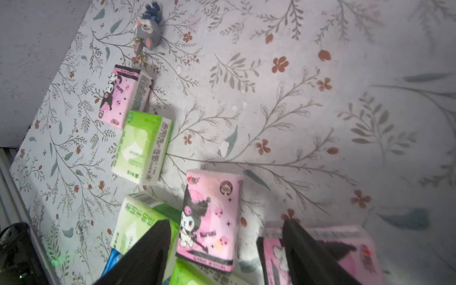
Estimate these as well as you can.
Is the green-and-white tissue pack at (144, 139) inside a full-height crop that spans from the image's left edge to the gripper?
yes
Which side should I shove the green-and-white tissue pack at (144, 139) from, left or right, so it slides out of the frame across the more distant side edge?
left
